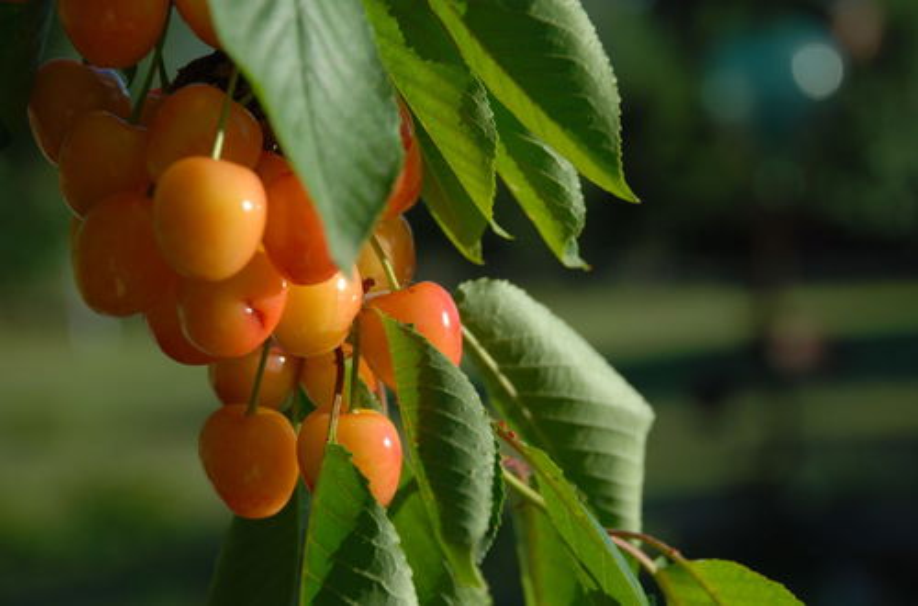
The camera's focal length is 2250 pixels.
object width the cherry at [208, 217]: 2 centimeters
camera-to-green leaf at [447, 448] distance: 43 centimeters
